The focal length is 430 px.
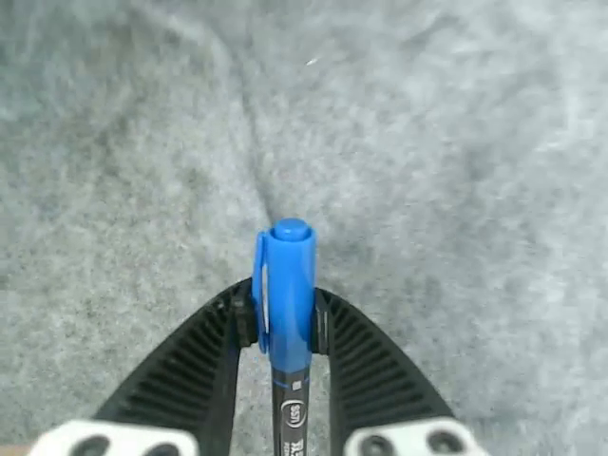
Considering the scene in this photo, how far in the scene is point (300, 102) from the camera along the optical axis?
0.160m

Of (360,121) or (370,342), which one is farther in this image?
(360,121)

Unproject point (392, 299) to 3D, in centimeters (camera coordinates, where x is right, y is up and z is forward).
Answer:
(3.4, -3.0, 18.2)

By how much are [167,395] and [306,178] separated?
9.8cm

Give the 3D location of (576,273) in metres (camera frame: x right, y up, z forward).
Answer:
(0.121, -0.020, 0.197)

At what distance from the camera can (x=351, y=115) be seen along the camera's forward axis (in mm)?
164

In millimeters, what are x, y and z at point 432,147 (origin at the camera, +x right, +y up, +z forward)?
(48, 33, 172)

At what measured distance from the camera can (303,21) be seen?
0.506 feet

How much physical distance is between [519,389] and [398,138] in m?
0.133

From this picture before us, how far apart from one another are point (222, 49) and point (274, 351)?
104mm

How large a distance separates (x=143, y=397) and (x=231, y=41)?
0.120 m

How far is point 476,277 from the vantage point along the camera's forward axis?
7.39 inches

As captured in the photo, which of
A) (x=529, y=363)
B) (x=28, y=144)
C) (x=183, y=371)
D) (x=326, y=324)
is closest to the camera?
(x=183, y=371)

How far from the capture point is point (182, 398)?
8.6 centimetres

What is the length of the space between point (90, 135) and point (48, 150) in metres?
0.015

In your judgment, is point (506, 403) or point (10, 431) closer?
point (10, 431)

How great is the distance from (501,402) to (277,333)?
13.9cm

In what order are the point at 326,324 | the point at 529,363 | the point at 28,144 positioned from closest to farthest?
the point at 326,324 → the point at 28,144 → the point at 529,363

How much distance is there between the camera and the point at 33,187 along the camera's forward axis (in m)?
0.148

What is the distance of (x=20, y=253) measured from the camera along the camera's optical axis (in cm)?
15.1

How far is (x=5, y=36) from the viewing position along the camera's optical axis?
0.453 ft

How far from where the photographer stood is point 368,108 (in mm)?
165
